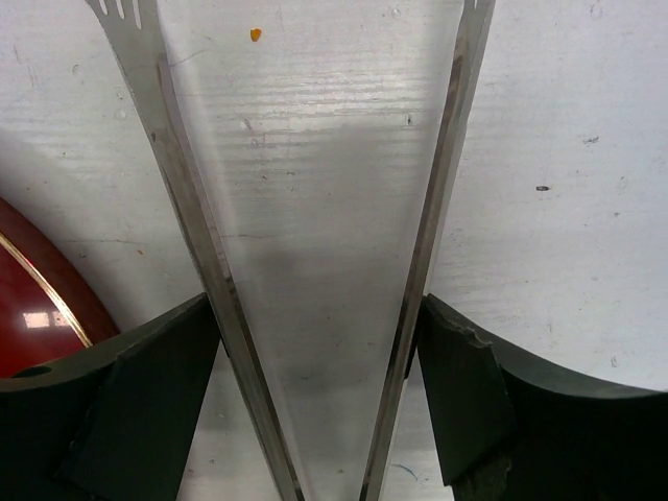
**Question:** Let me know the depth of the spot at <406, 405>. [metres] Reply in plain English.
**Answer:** In camera coordinates, the spot at <406, 405> has a depth of 0.160 metres.

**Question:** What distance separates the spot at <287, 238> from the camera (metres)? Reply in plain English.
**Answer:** The camera sees the spot at <287, 238> at a depth of 0.146 metres.

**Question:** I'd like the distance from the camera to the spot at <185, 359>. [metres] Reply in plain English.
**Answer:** The camera is separated from the spot at <185, 359> by 0.115 metres.

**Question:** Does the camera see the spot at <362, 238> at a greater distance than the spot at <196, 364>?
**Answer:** Yes

